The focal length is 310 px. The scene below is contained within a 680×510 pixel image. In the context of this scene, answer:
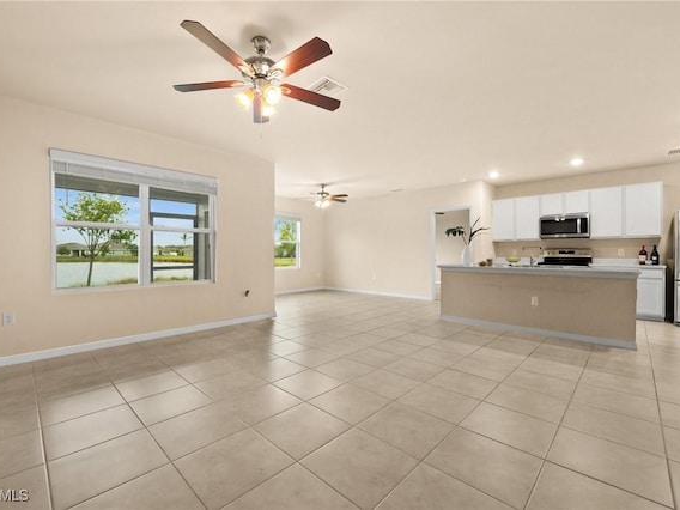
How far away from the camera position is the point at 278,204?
814 cm

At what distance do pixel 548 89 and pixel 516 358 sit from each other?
105 inches

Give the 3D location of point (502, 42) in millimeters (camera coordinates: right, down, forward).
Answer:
(1176, -1547, 2279)

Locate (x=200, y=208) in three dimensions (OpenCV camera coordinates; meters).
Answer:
(-2.08, -0.68, 4.48)

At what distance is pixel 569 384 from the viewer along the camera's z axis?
264 centimetres

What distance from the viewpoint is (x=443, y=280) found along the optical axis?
17.1 feet

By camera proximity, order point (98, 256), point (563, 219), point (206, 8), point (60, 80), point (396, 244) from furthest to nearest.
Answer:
point (396, 244) → point (563, 219) → point (98, 256) → point (60, 80) → point (206, 8)

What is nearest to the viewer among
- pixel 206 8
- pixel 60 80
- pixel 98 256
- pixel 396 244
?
pixel 206 8

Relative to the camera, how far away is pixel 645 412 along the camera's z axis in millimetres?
2202

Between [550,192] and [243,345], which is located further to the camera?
[550,192]

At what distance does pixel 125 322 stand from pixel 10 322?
0.98m

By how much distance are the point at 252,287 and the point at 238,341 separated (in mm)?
1303

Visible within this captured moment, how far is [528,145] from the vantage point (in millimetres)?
4423

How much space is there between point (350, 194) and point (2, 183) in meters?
6.27

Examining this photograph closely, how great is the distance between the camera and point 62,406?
2.15m

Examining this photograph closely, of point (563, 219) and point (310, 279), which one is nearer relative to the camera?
point (563, 219)

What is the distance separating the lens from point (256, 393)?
2408 millimetres

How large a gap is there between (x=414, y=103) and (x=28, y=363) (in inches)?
186

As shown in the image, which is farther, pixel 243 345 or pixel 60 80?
pixel 243 345

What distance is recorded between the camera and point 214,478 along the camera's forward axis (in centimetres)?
150

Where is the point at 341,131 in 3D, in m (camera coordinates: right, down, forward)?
(0.01, -1.58, 3.90)

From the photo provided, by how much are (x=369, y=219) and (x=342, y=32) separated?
6.32m

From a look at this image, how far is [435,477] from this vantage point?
155cm
